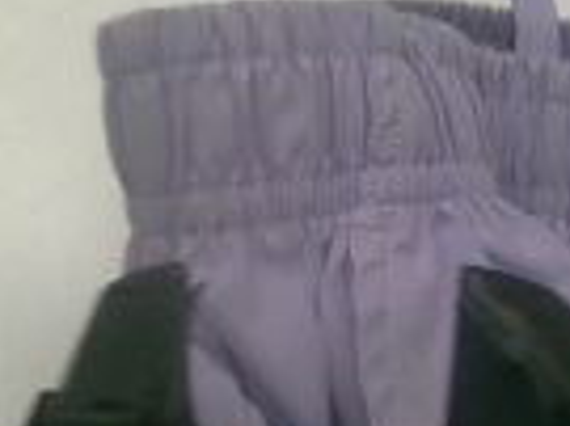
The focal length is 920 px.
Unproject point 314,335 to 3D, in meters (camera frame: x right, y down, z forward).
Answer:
(0.006, 0.025, 0.183)

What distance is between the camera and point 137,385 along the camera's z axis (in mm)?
78

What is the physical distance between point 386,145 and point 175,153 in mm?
46

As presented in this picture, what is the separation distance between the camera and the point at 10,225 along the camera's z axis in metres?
0.231

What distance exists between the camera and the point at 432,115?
204mm

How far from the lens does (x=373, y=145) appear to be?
20.0 cm

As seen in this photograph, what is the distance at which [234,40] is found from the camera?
189 millimetres

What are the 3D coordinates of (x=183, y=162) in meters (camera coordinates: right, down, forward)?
(-0.021, -0.010, 0.189)

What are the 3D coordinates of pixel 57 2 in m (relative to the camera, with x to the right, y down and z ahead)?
(-0.076, -0.069, 0.310)

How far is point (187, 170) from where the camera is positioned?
0.620 ft

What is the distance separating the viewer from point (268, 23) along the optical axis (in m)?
0.192

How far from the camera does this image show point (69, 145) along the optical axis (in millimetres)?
256

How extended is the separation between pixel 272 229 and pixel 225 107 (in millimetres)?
27

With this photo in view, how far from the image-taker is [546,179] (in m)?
0.211

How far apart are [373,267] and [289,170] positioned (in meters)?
0.027
